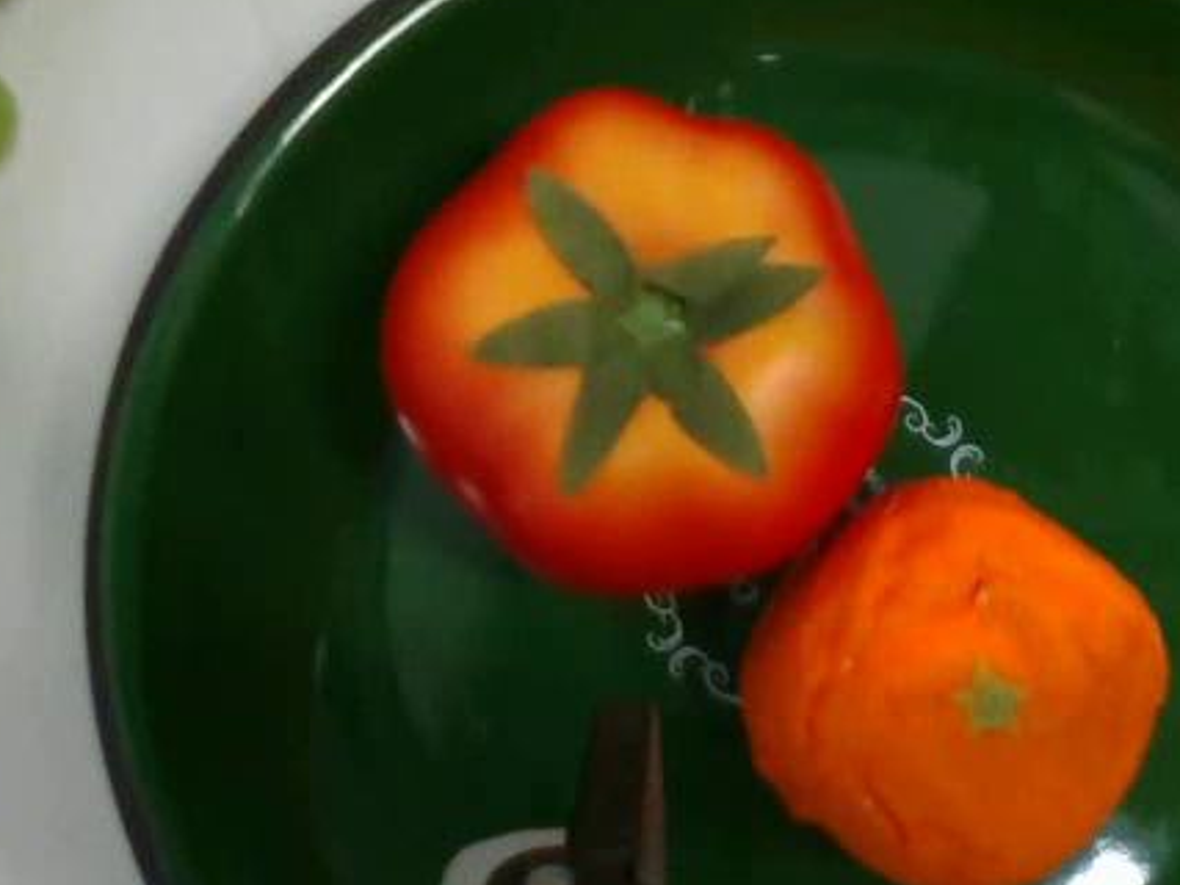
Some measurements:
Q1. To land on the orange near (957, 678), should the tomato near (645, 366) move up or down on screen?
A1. down

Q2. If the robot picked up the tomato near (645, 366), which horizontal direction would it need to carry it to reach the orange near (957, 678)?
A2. right

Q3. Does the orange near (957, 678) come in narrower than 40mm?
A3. no

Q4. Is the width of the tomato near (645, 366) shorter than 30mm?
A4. no

